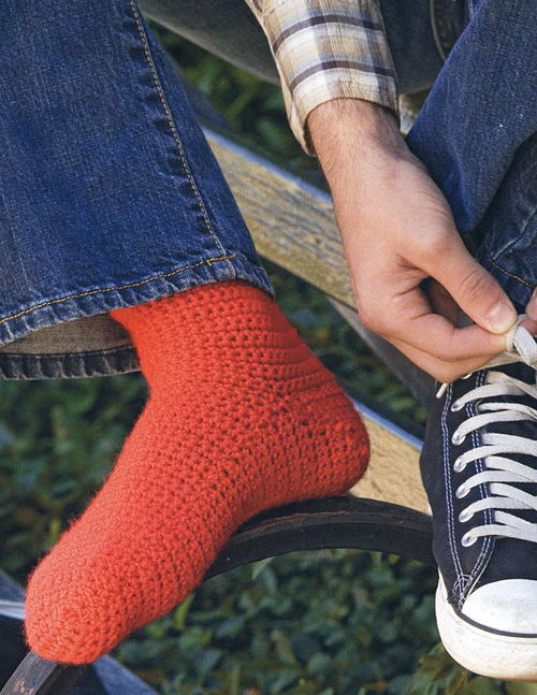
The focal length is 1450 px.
### How far is the surface at (132, 262) to the surface at (146, 435)? A rough figure will do. Use a full sentence.
From the surface at (132, 262) to the surface at (146, 435) it is 11 cm.

### What's the spatial distance between the red crocheted sock near (193, 465) and the surface at (118, 503)? A rough figure will do. Use a full sentence.
Taking depth into account, the red crocheted sock near (193, 465) and the surface at (118, 503) are 6 cm apart.

### What is the depth value of the surface at (526, 122)? A rough figure will do. Use a full sentence.
The surface at (526, 122) sits 91 cm from the camera.

### Quick one: depth of the red crocheted sock? A rough figure will do. Use a full sentence.
The image puts the red crocheted sock at a depth of 95 cm.

